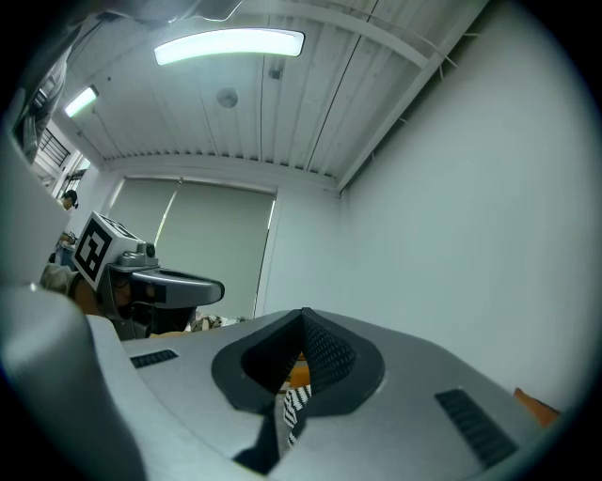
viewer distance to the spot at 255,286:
171.3 cm
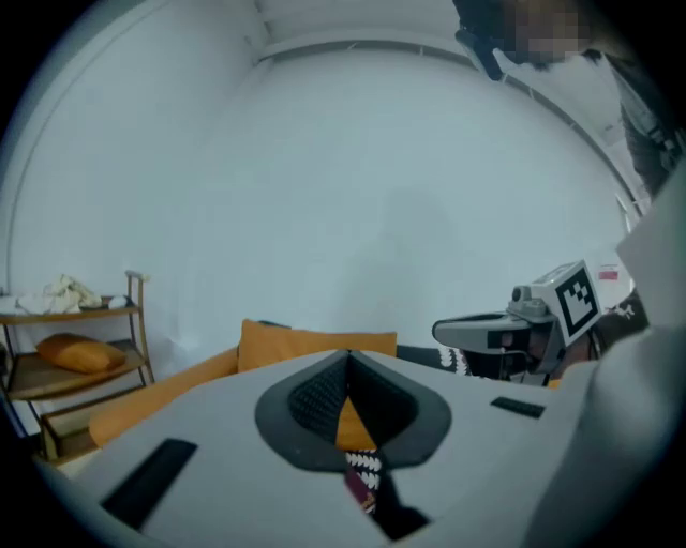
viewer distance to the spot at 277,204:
65.4 cm
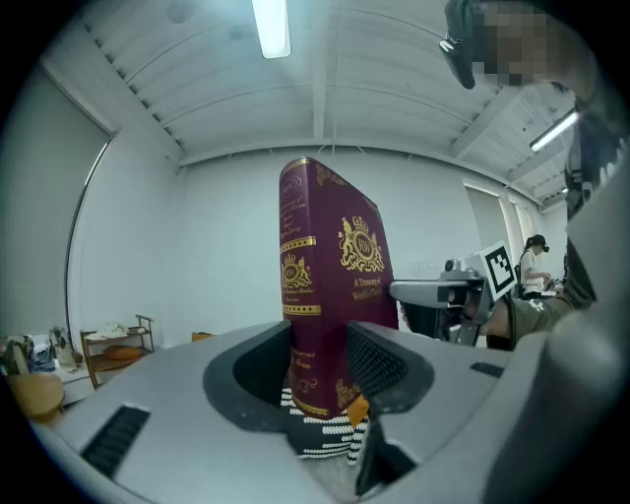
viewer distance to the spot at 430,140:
127.4 cm
